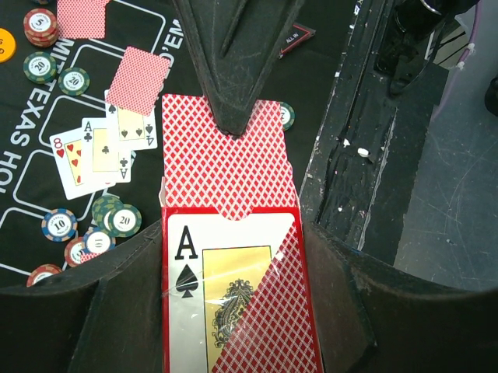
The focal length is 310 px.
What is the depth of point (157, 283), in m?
0.119
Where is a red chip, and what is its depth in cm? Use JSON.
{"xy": [43, 270], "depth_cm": 35.5}
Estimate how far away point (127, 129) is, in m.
0.405
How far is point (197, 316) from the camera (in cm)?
12.0
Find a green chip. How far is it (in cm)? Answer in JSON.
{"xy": [73, 79], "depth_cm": 40.2}
